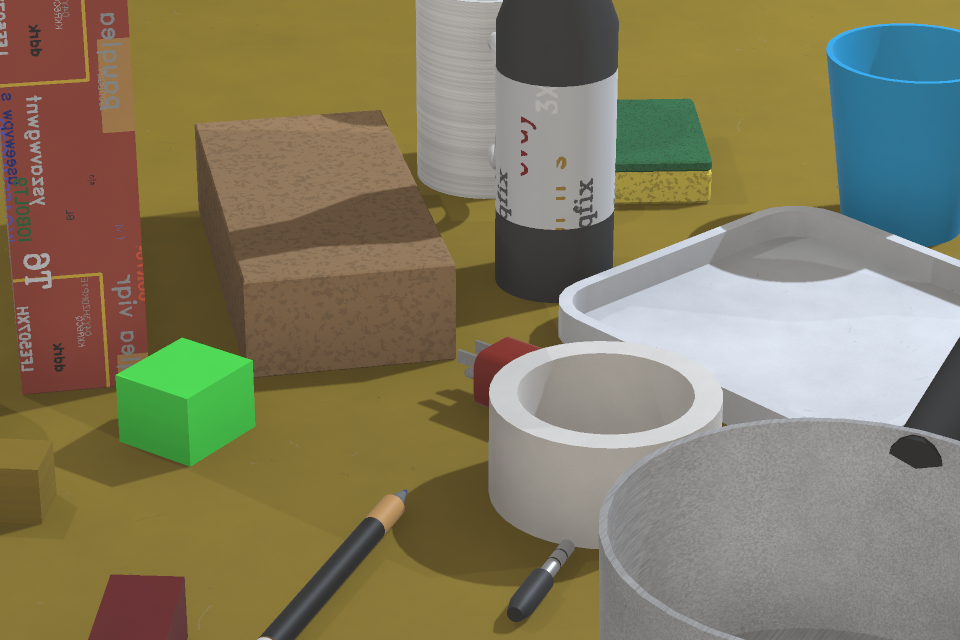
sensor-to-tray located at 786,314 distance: 4 feet
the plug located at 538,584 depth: 4 feet
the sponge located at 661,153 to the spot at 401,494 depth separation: 1 foot
